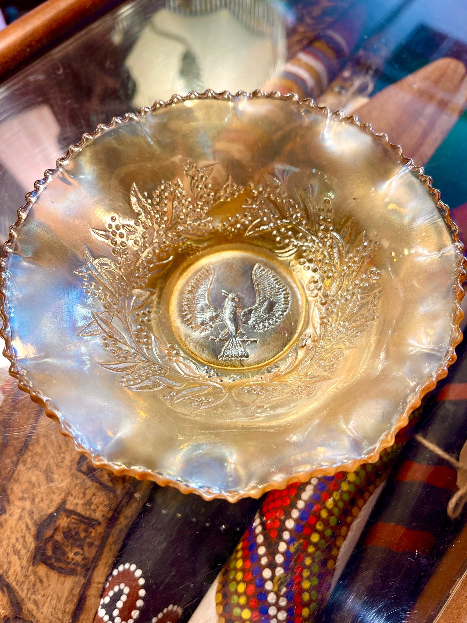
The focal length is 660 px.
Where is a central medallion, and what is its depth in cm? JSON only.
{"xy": [237, 307], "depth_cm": 33.9}
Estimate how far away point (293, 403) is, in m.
0.29
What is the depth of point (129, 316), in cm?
32.3
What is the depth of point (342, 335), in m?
0.31
